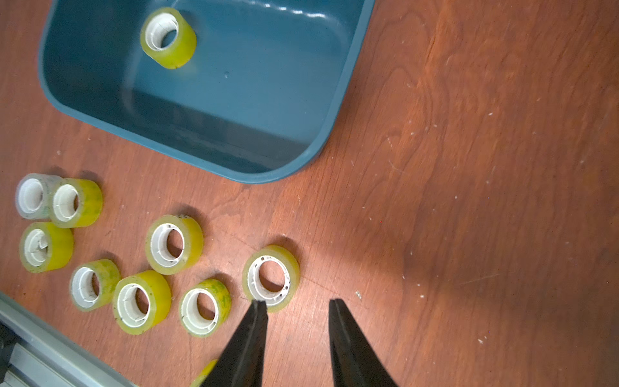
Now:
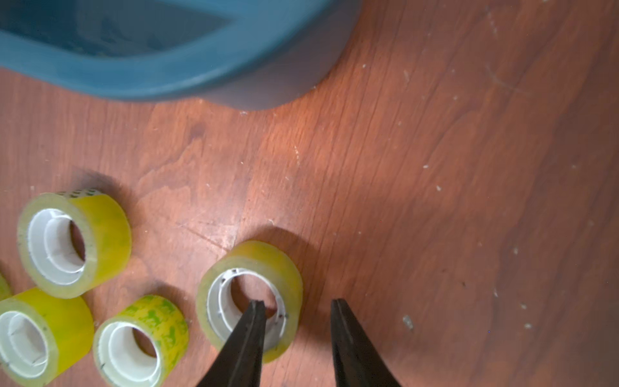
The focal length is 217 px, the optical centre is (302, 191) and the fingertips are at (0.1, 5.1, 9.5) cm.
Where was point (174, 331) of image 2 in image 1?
[224, 298]
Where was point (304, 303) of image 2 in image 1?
[300, 280]
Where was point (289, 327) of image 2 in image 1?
[290, 292]
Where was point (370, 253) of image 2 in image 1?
[337, 254]
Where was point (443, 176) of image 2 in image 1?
[372, 212]
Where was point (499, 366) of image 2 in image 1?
[409, 322]
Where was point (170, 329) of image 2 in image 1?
[223, 297]
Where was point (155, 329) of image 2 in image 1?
[216, 294]
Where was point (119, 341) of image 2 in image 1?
[191, 304]
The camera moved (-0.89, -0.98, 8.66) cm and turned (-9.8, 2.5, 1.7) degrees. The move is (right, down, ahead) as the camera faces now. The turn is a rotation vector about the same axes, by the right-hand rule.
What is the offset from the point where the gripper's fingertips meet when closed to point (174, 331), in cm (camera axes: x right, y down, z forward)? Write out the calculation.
In image 1: (224, 298)
Lens distortion: small
With the camera's turn undone = (224, 298) rotated by (9.8, -2.5, -1.7) degrees = (221, 259)
Parallax in y = 259 - 331 = -72 px
Pixels from centre = 259 - 191 = 68 px
Depth = (focal length * move down - pixels from centre * move ahead) / parallax = (217 * (-0.98) - 68 * 8.66) / (-72) = (-212.66 - 588.88) / (-72) = -801.54 / (-72) = 11.1 cm
Right of the camera ~ -6.6 cm
Down from the camera ~ 6.7 cm
Offset = (right, down, depth) - fingertips = (-6.6, 6.7, 11.1) - (0.1, 5.1, 9.5) = (-6.7, 1.6, 1.6) cm
If I closed now, would that point be between the fingertips? no
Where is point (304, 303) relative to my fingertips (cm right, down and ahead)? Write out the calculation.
In image 1: (300, 280)
Lens distortion: small
With the camera's turn undone = (300, 280) rotated by (9.8, -2.5, -1.7) degrees = (293, 239)
Parallax in y = 239 - 303 = -64 px
Pixels from centre = 239 - 191 = 48 px
Depth = (focal length * move down - pixels from centre * move ahead) / parallax = (217 * (-0.98) - 48 * 8.66) / (-64) = (-212.66 - 415.68) / (-64) = -628.34 / (-64) = 9.8 cm
Right of the camera ~ 0.1 cm
Down from the camera ~ 4.7 cm
Offset = (right, down, depth) - fingertips = (0.1, 4.7, 9.8) - (0.1, 5.1, 9.5) = (0.0, -0.4, 0.3) cm
If I closed now, would that point be between the fingertips? yes
